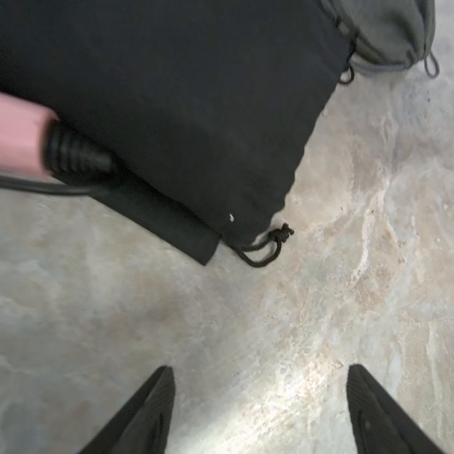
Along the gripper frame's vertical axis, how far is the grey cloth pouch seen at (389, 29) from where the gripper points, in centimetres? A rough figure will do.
Up 14 cm.

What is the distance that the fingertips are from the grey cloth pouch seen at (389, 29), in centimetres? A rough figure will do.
Around 30 cm.

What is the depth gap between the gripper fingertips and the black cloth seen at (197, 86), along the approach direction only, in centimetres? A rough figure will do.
Around 9 cm.

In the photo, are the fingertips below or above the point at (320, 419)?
Above.

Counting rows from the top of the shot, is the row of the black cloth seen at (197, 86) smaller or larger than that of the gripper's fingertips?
Smaller.

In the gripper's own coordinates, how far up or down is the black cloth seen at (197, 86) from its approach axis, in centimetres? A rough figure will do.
Up 9 cm.

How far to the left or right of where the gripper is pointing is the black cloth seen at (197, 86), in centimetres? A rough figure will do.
Left 3 cm.

